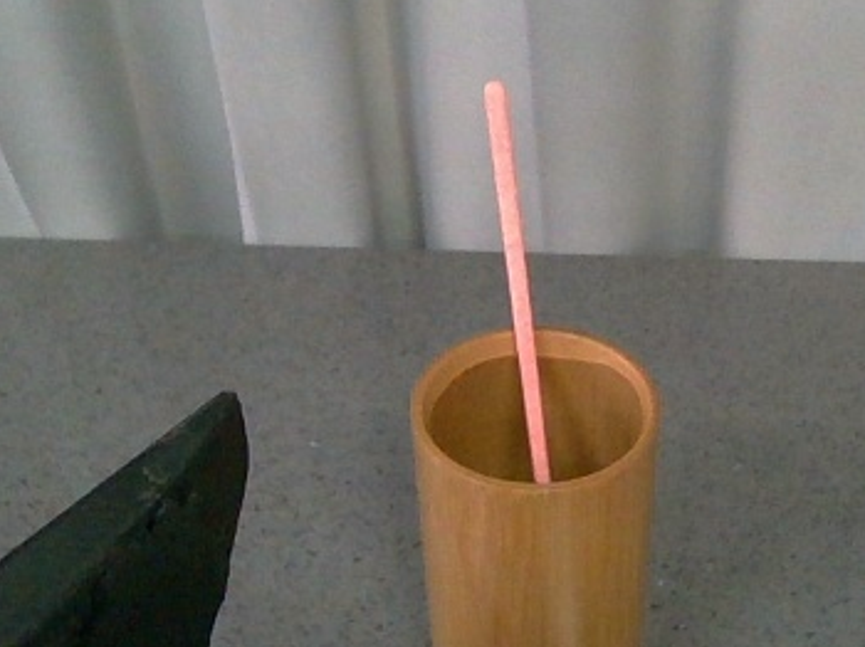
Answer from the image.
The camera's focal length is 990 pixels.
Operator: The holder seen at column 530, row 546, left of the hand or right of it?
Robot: left
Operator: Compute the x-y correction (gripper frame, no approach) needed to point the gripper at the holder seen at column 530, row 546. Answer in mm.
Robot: 15 millimeters left; 173 millimeters down
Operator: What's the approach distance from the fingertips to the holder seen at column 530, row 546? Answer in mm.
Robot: ~132 millimeters
